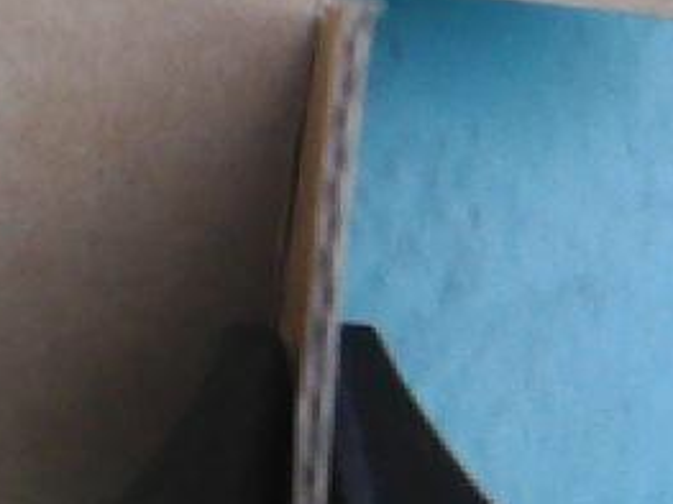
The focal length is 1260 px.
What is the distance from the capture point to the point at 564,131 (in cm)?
22.8

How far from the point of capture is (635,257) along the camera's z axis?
232mm

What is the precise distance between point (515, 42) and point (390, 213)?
3.8 centimetres

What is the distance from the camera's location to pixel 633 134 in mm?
230

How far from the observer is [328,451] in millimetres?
98

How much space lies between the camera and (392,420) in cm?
10.1

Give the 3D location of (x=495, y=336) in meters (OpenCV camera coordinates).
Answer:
(0.028, 0.015, 0.228)

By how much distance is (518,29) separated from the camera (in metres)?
0.225

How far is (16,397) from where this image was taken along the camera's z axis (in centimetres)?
19.4

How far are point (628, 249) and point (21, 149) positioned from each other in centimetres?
10.9

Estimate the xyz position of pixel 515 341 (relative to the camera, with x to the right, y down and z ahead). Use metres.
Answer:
(0.031, 0.015, 0.228)

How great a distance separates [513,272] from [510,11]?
4.6cm

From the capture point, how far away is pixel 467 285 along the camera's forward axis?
22.6 centimetres

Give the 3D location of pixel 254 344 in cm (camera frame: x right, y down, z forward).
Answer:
(-0.7, 0.8, 11.4)

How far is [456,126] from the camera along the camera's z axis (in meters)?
0.224
